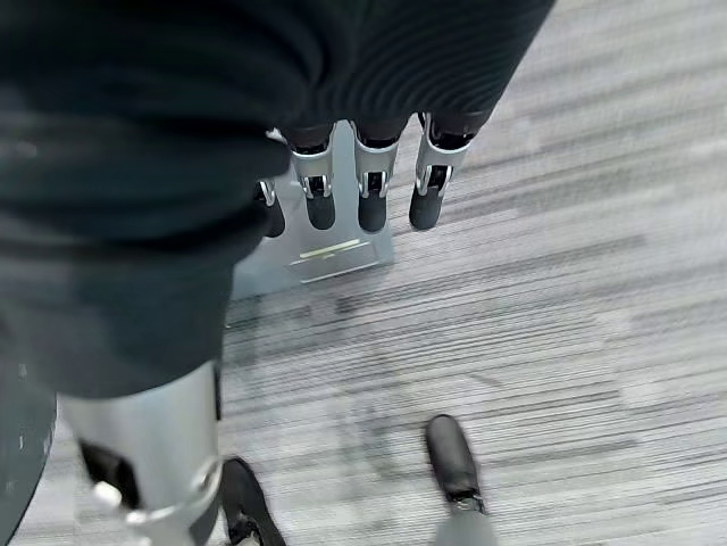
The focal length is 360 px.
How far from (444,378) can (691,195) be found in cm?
48.9

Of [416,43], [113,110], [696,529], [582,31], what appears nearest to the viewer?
[113,110]

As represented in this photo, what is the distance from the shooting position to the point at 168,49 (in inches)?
1.67

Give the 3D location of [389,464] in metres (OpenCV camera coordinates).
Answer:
(0.068, 0.277, 0.567)

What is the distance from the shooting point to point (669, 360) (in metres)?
0.528

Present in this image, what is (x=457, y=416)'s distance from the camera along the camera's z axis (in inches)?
22.21

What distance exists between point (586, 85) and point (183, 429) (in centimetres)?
81.7

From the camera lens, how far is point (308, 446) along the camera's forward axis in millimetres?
591

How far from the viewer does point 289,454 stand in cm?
59.4

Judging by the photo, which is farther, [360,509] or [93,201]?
[360,509]

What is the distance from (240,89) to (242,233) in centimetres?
2.3

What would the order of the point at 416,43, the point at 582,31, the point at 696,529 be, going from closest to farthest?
1. the point at 416,43
2. the point at 696,529
3. the point at 582,31

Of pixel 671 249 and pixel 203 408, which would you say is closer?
pixel 203 408

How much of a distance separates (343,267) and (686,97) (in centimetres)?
65.0

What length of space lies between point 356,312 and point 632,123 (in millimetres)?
565

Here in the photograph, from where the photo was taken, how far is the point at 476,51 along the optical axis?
0.067 meters

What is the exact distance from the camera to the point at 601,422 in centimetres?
52.9

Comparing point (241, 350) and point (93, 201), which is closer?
point (93, 201)

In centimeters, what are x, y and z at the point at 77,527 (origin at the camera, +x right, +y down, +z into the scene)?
(-47.4, 41.9, 62.7)

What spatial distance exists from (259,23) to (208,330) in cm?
4.9

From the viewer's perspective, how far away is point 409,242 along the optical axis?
0.626 meters

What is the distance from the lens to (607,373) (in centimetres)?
53.9

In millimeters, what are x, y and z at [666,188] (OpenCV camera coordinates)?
(515, -163, 574)
